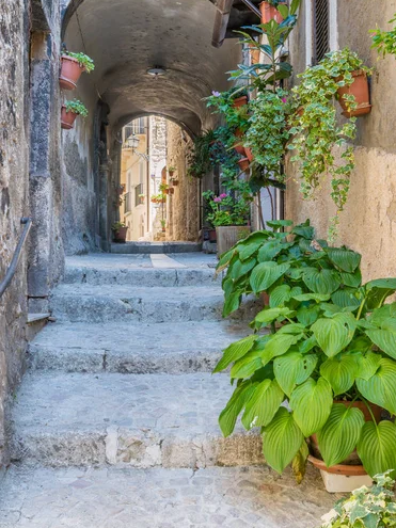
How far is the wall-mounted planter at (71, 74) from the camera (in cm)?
518.8
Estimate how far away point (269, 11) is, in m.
5.44
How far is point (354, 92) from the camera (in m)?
2.88
